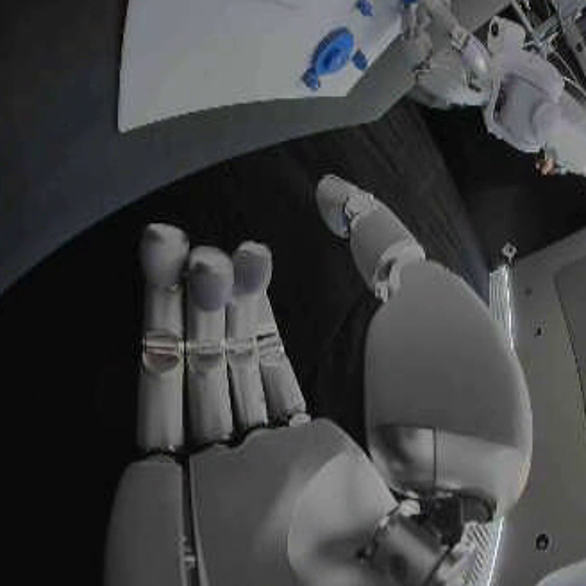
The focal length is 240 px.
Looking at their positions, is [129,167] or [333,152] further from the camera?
[333,152]

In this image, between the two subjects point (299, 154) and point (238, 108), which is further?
point (299, 154)

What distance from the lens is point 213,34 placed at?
0.464 ft

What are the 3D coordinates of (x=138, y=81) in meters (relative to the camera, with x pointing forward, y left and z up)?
(0.132, 0.116, 0.122)

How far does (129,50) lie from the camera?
10.7 cm

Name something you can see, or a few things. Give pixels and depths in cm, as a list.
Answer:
- disc (331, 50): 23.3 cm

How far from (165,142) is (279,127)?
20.9cm

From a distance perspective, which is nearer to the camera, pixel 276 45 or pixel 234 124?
pixel 276 45

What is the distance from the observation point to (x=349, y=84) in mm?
369

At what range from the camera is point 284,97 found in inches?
11.39

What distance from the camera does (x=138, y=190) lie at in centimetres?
24.3

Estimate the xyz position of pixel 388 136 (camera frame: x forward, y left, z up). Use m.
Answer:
(1.518, -0.678, 0.903)

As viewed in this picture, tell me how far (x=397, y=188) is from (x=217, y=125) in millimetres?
1539

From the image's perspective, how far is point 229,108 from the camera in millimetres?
246

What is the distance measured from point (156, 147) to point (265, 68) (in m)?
0.132

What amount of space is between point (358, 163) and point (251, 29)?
3.975ft

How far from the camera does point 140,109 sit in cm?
15.5

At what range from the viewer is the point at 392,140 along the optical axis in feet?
5.052
